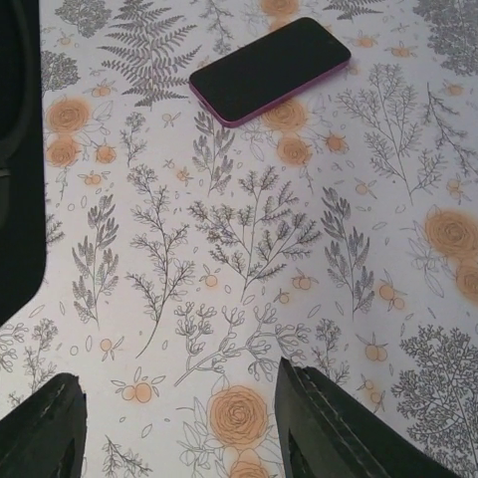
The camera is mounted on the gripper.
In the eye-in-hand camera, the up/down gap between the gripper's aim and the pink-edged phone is 0.047 m up.
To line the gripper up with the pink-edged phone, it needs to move 0.071 m right.
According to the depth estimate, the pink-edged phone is 0.397 m from the camera.
